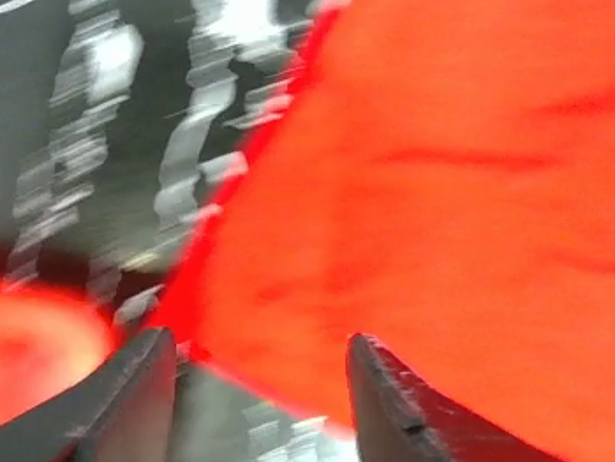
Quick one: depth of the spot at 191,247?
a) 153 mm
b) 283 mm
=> b)
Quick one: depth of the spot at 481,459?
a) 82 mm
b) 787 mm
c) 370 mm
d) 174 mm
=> a)
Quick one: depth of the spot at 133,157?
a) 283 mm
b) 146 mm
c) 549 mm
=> a)
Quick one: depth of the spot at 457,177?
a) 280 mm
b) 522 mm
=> a)
